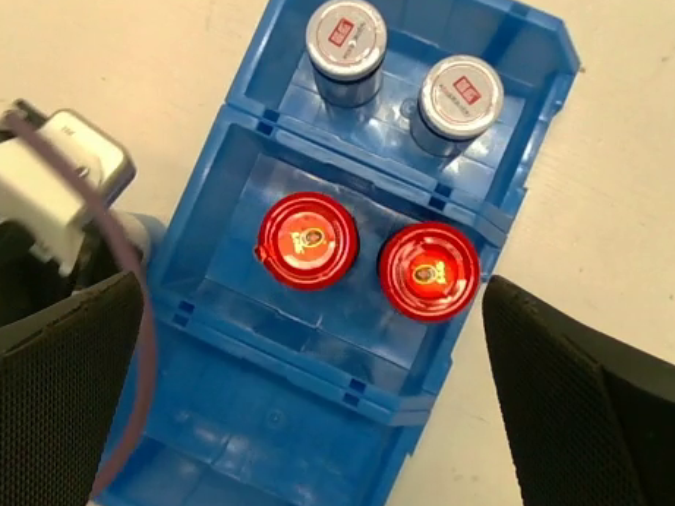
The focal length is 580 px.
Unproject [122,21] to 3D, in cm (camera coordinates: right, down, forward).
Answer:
(-20.5, -22.1, 53.0)

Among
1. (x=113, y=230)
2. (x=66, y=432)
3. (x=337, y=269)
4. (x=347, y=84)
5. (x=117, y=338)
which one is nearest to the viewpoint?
(x=66, y=432)

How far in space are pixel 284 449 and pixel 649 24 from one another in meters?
0.51

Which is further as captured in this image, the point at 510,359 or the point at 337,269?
the point at 337,269

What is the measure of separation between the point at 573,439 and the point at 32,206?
0.772 ft

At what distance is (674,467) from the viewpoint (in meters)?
0.07

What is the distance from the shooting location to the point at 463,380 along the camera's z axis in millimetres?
517

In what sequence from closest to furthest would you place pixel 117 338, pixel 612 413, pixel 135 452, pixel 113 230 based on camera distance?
pixel 612 413
pixel 117 338
pixel 113 230
pixel 135 452

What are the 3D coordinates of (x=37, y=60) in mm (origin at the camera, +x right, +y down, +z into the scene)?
(-288, -184, 535)

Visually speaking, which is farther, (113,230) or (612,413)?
(113,230)

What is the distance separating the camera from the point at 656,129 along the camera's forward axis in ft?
1.66

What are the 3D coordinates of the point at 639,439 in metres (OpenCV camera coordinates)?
(0.039, 0.024, 0.074)

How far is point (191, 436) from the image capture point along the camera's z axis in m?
0.53

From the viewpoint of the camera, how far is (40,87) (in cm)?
53.6

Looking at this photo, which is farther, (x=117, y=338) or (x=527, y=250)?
(x=527, y=250)

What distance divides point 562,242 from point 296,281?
0.26 m

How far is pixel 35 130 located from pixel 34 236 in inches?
1.97

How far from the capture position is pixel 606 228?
0.51 metres

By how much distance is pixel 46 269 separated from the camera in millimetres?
277

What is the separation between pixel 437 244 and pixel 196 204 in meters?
0.18

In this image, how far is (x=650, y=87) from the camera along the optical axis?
506mm

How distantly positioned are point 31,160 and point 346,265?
202 millimetres

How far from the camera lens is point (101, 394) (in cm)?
12.8
